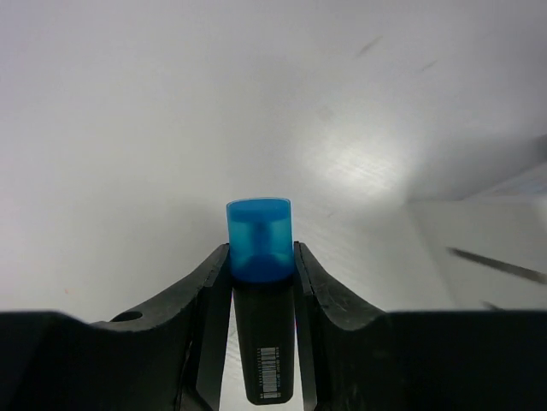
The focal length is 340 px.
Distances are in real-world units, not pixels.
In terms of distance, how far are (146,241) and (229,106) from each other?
0.112 m

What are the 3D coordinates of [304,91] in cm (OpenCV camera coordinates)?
(2.1, -8.2, 23.6)

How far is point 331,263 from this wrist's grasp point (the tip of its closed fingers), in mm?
101

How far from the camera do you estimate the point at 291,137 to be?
0.776ft

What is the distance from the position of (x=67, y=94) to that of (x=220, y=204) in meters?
0.135

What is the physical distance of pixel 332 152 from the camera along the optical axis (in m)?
0.236

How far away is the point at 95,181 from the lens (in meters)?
0.239

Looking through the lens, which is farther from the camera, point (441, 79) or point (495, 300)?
point (441, 79)

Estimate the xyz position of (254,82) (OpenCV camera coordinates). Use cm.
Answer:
(-1.5, -8.8, 23.7)

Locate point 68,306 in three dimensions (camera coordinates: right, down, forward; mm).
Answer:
(-149, 70, 241)

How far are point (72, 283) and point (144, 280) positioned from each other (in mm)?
53

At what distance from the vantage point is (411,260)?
0.775 ft

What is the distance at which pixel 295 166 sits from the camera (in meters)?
0.237

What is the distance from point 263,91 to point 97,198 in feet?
0.461

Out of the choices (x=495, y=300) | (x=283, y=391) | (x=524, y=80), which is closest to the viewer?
(x=283, y=391)

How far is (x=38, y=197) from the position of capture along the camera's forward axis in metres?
0.240

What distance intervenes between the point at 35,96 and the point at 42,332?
0.886 feet

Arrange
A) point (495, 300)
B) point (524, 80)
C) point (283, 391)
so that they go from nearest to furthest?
point (283, 391) → point (495, 300) → point (524, 80)

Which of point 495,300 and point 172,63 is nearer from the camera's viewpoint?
point 495,300

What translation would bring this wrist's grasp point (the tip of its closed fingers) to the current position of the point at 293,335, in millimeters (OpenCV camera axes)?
(13, 38, 3)

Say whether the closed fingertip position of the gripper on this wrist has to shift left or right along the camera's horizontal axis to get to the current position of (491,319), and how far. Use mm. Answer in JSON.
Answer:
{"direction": "right", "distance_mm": 27}

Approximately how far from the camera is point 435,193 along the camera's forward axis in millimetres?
235

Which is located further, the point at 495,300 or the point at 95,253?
the point at 95,253

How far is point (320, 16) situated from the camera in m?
0.235

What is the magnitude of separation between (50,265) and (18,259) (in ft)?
0.079

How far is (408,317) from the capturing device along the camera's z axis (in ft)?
0.111

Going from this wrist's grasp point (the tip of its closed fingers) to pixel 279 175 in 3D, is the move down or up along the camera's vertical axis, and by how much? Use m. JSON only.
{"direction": "up", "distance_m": 0.042}
